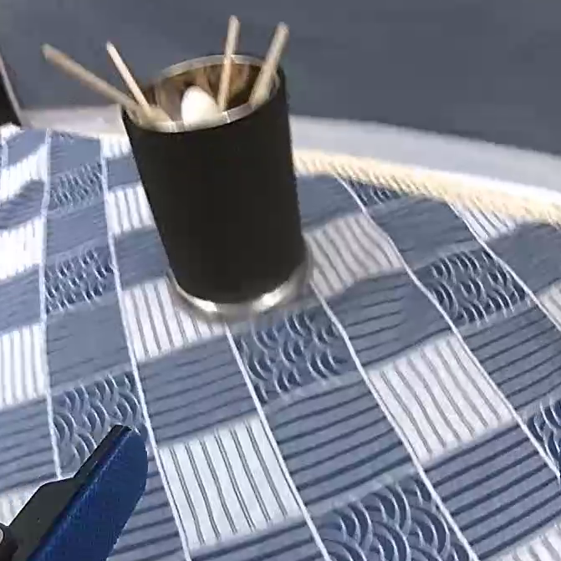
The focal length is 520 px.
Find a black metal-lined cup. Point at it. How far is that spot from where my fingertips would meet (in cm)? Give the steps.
Where the fingertips would meet: at (350, 426), depth: about 12.9 cm
Black metal-lined cup: at (220, 183), depth: about 29.5 cm
Forward = object depth - fingertip depth = 29.5 - 12.9 = 16.6 cm
Right of the fingertips: about -7.6 cm
Down from the fingertips: about -9.7 cm
Straight-line distance = sqrt(forward^2 + right^2 + down^2) = sqrt(16.6^2 + (-7.6)^2 + (-9.7)^2) = 20.7 cm
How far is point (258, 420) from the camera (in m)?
0.319
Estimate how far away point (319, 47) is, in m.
0.484
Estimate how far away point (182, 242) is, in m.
0.333
